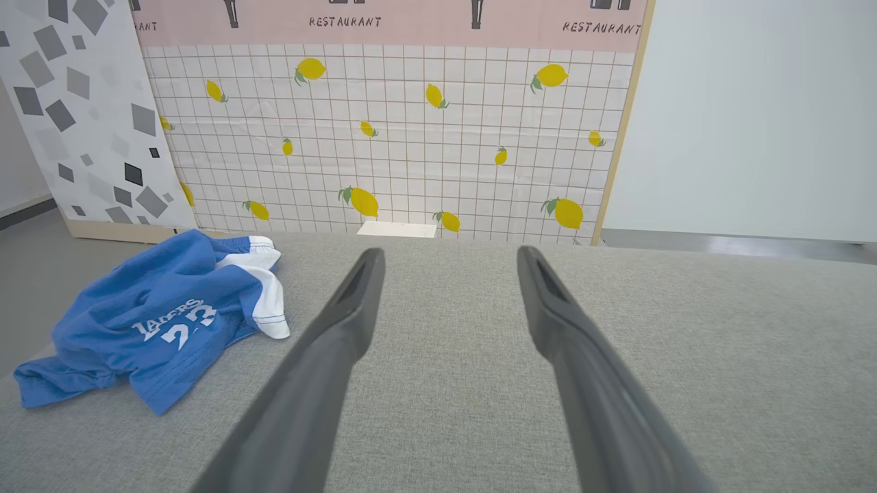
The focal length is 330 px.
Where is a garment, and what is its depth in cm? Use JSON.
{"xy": [190, 296], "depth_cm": 25.3}
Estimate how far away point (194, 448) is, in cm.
20.2
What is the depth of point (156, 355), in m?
0.235
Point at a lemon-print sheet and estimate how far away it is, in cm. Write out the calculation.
Pixel: (330, 135)
Endpoints: (166, 135), (615, 148)
Size in the image = sqrt((615 - 166)^2 + (148 - 135)^2) = 449 px
Physical size: about 122.9 cm
Distance from the camera = focal length * physical size / size in the image = 330 * 122.9 / 449 = 90.3 cm
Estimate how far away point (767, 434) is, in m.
0.205
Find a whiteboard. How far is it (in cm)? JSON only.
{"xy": [747, 163], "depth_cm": 95.9}
